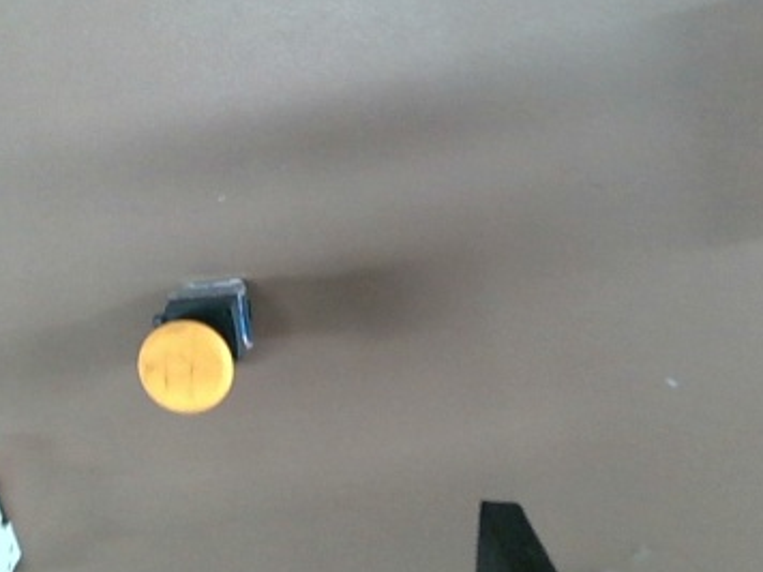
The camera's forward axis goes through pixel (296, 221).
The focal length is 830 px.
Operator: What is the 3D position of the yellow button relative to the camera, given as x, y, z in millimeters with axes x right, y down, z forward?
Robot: (-45, 55, 337)
